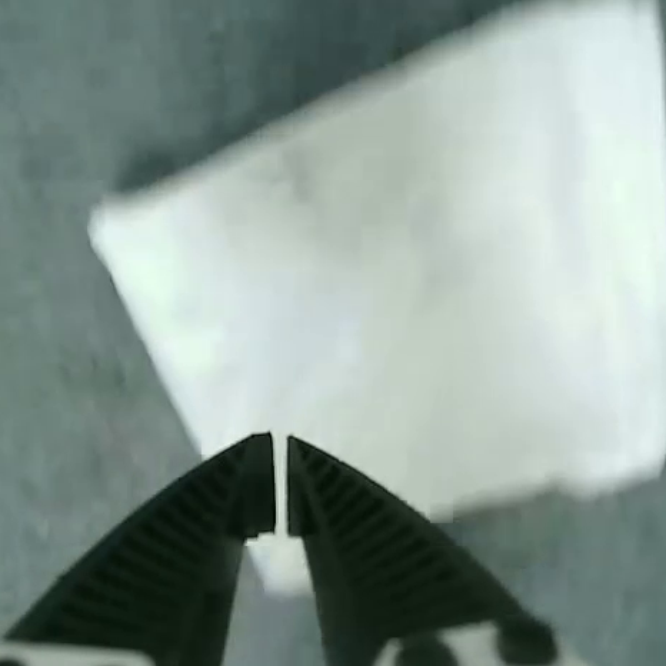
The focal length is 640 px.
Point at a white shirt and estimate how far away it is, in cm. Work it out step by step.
Position in the image: (430, 283)
Edges: (367, 78), (438, 517)
Span in pixels = √((438 - 367)² + (517 - 78)²) = 445 px
Real span ≈ 15.4 cm
Distance from the camera = focal length · real span / span in pixels = 640 · 15.4 / 445 = 22.1 cm
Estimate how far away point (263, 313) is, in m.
0.220
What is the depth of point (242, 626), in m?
0.246
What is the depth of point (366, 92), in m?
0.207
